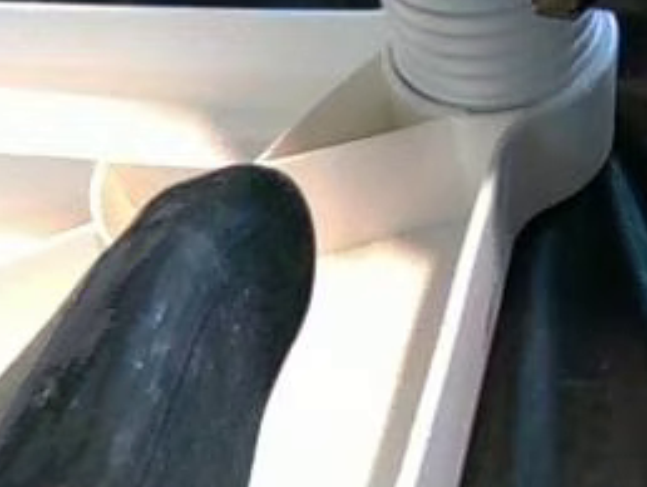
Measured from the camera, the closer of pixel <234, 310> and pixel <119, 131> is pixel <234, 310>.
Pixel <216, 199> and pixel <460, 425> differ in depth, and the closer of them is pixel <216, 199>.
Looking through the camera, pixel <635, 252> is about 8.0 inches away.
Between pixel <608, 134> and pixel <41, 28>, the one closer to the camera is pixel <608, 134>.
The real-world distance between pixel <41, 28> and pixel <635, 252> is approximately 5.7 inches.
A straight line from pixel <119, 131> to pixel <216, 199> would be 6.3 inches long.
